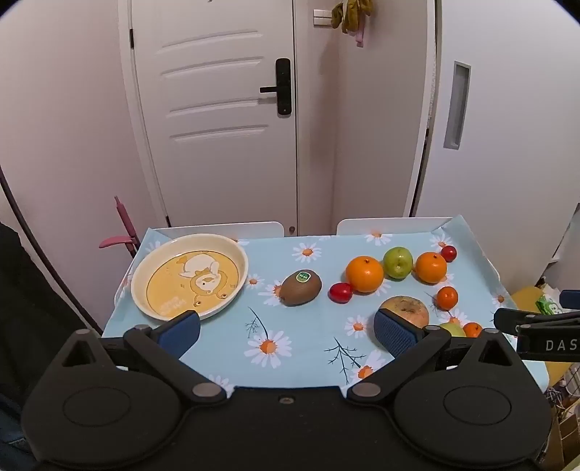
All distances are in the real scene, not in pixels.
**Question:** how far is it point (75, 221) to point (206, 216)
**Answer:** 815 mm

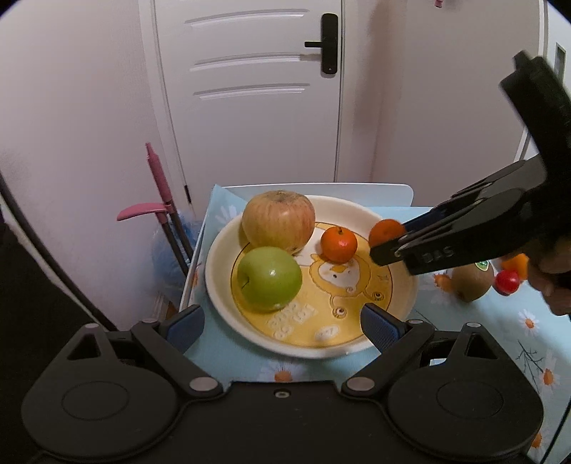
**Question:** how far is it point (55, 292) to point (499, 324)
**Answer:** 642 mm

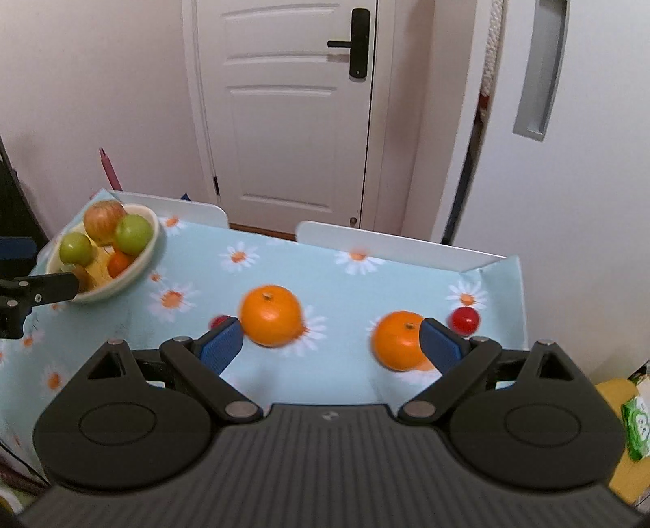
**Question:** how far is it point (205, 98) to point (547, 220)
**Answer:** 1376 mm

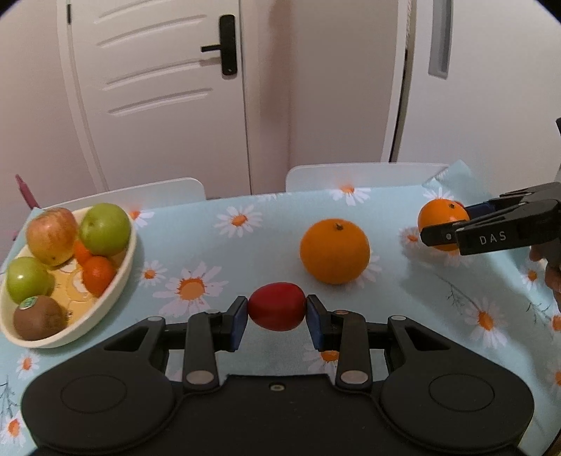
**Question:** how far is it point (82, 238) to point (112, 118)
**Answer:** 1078 mm

